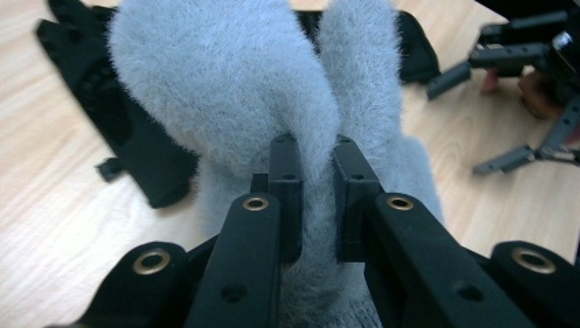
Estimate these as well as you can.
1. For this image, determine the depth of the mitten at <226, 75>. Report lengths in cm. Round it.
Around 12 cm.
2. What is the direct line distance between the mitten at <226, 75> and point <134, 204> in cm? Round it.
Around 13 cm.
3. does point <134, 204> sit closer to the lens than point <493, 59> does
Write 1 for yes and 0 for no.
1
4. How far is point <550, 190> from me, looking through this camera in cm? Round it.
Around 26 cm.
5. Distance between point <308, 107> and point <550, 190> please
Report lengths in cm. Round it.
Around 27 cm.
6. Depth-wise, point <308, 107> or point <475, 30>: which comes first?
Point <308, 107>.
7. Determine whether point <432, 67> is located at a distance greater than 60 cm from the camera. Write 1 for yes and 0 for no.
0
